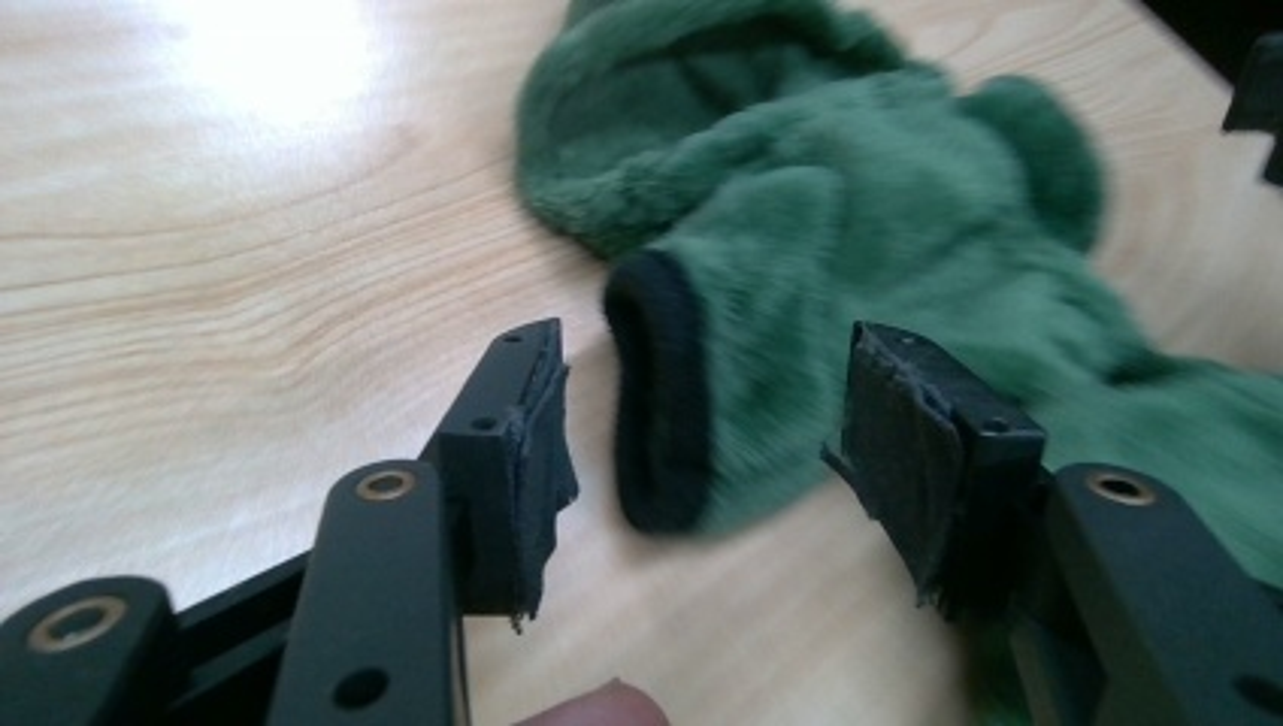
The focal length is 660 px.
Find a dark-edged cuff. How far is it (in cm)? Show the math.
Location: (658, 397)
Edges: (649, 249), (670, 532)
Apparent size = sqrt((670 - 649)^2 + (532 - 249)^2) = 284 px
Physical size: about 5.5 cm
Depth = focal length * physical size / apparent size = 660 * 5.5 / 284 = 12.8 cm
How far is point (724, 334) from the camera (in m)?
0.13
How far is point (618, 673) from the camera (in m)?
0.12
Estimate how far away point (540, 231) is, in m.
0.16
